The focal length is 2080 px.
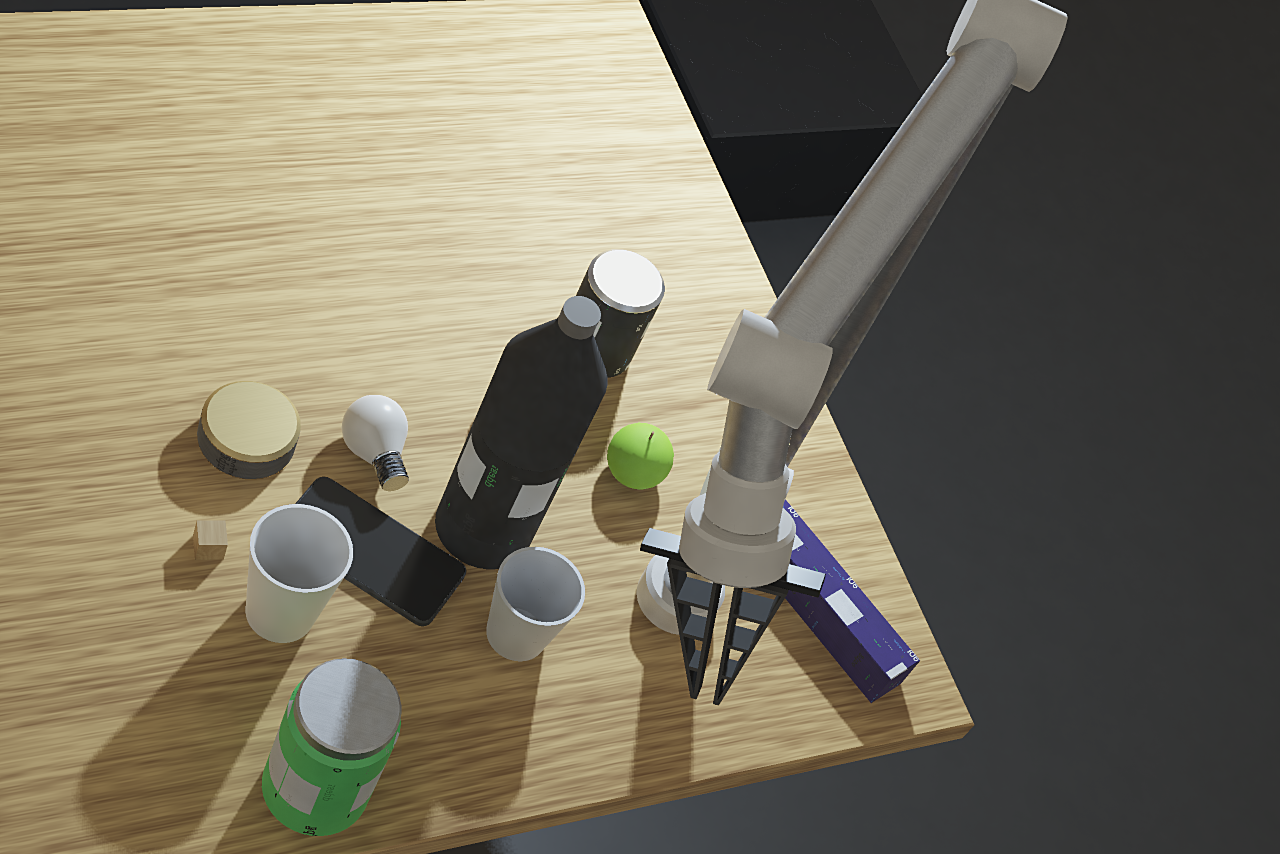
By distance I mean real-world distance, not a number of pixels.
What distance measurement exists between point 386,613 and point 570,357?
0.301 m

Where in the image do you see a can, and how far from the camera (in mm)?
(622, 303), 1888 mm

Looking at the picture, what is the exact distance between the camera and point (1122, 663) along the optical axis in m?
3.167

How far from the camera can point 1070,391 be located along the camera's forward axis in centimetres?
347.0

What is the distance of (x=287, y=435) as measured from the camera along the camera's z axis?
1.785 m

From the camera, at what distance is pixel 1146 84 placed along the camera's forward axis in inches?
158.17

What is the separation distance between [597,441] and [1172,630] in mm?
1597

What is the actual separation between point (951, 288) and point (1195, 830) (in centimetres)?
100.1

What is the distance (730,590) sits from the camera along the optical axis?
6.159ft

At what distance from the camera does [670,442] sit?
1894 millimetres

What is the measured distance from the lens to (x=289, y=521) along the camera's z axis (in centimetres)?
167.7

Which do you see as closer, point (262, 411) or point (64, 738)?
point (64, 738)

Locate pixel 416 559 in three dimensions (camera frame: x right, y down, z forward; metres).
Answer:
(-0.192, 0.114, 1.785)

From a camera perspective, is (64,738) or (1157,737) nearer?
(64,738)

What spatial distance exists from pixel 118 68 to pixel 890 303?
1.721m

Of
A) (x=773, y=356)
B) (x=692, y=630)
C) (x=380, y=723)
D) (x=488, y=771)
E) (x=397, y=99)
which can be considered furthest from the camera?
(x=397, y=99)

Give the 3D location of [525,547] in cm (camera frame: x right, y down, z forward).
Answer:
(-10.0, 10.5, 181.1)

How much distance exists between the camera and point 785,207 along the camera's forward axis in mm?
3468
